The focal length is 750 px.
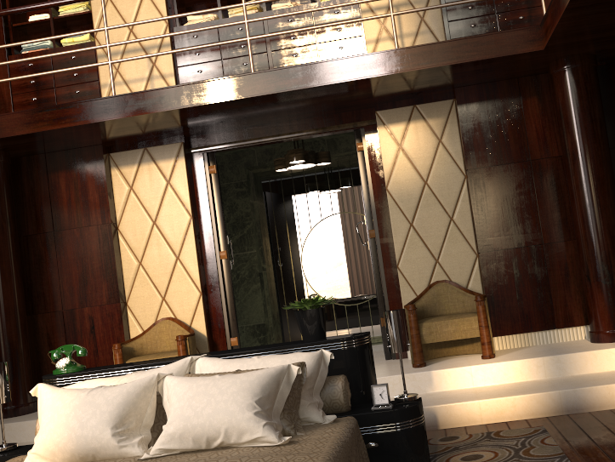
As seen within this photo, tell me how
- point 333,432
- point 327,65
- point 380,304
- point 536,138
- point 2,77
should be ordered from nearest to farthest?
point 333,432 < point 327,65 < point 536,138 < point 380,304 < point 2,77

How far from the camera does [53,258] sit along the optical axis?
19.3 feet

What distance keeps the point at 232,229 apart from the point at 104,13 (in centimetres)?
269

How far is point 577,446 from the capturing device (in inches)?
137

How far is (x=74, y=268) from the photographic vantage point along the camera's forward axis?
5840 millimetres

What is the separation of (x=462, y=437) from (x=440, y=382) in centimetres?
79

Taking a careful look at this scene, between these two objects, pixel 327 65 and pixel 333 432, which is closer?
pixel 333 432

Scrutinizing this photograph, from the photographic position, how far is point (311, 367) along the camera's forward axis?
3111 millimetres

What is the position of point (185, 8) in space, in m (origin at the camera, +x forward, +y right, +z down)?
(6.29, -1.01, -1.84)

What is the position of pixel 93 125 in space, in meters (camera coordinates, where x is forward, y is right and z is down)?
(5.26, -1.46, -0.72)

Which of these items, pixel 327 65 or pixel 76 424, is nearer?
pixel 76 424

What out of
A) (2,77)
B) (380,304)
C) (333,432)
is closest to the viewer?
(333,432)

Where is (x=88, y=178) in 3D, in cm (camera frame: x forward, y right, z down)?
(587, -167, -40)

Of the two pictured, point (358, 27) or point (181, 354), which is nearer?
point (181, 354)

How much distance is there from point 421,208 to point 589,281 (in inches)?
51.2

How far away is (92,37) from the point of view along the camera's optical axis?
20.5 ft

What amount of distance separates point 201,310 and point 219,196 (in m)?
0.91

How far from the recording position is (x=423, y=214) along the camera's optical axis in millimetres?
5542

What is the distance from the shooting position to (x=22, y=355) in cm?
557

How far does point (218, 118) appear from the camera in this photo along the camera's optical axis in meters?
5.51

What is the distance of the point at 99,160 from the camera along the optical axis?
19.2 feet

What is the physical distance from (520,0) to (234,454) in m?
4.31

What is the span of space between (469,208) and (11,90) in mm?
3746
